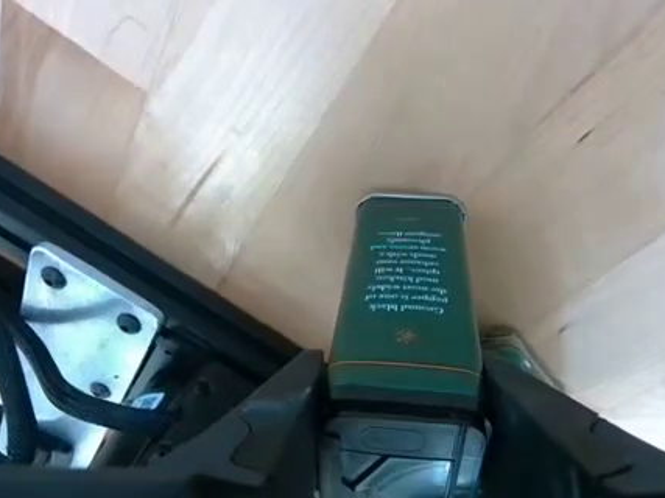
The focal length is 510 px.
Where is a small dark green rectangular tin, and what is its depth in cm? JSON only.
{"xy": [404, 355], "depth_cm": 9.1}
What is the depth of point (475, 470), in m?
0.088
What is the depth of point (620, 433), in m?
0.067
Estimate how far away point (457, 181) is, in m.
0.147
